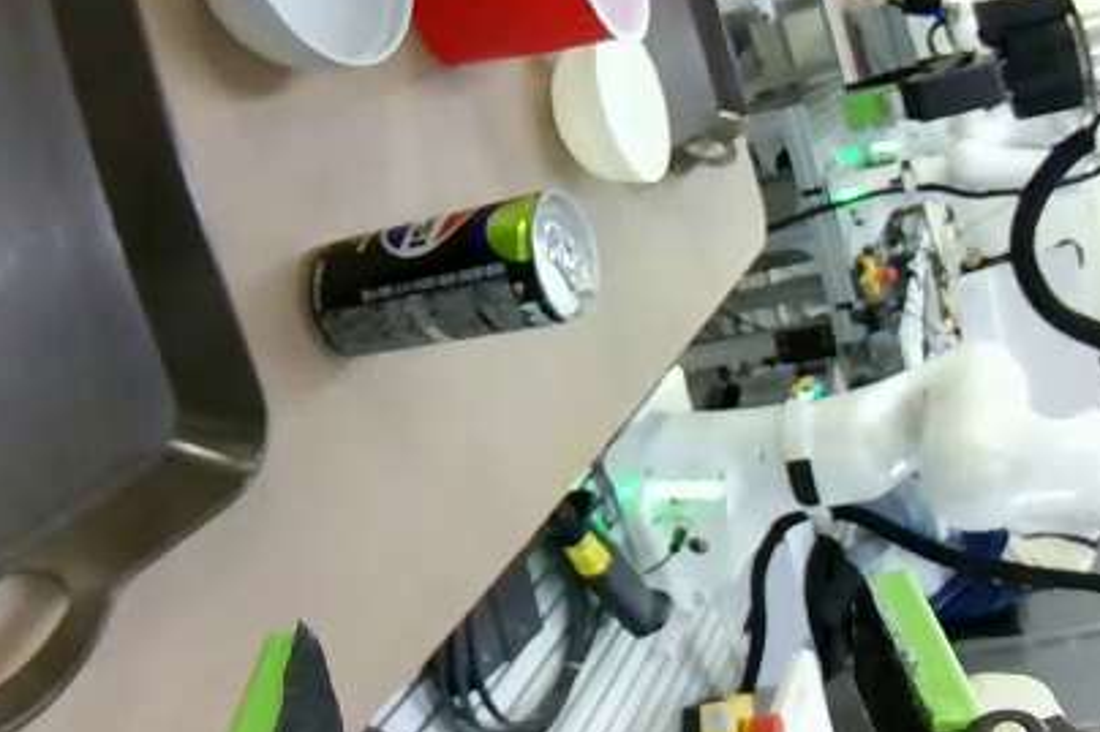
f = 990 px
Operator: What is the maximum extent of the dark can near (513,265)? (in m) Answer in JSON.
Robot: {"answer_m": 0.127}
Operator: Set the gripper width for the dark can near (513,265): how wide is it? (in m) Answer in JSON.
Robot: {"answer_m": 0.051}
